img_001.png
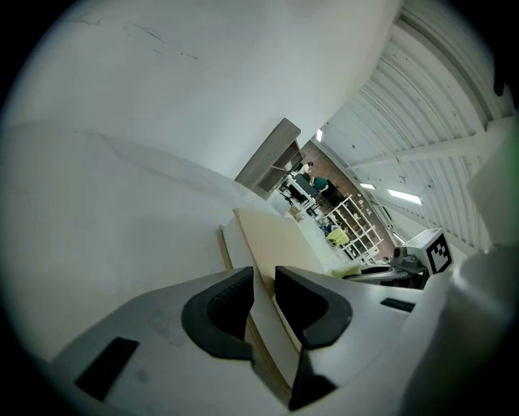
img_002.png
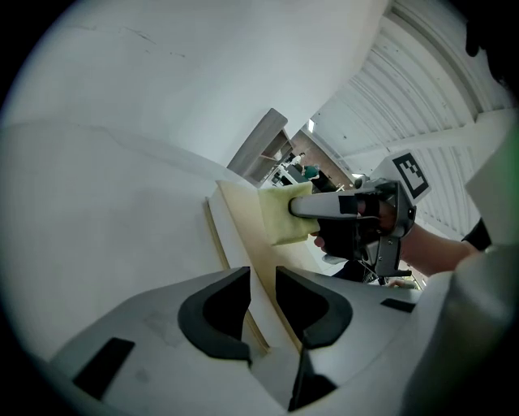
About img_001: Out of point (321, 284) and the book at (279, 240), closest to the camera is point (321, 284).
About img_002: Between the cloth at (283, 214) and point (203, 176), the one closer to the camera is the cloth at (283, 214).
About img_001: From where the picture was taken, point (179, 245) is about 11 centimetres away.
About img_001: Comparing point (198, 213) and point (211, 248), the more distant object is point (198, 213).
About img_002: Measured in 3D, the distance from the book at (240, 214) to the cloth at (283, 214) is 5 centimetres.
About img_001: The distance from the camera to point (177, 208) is 14 centimetres.
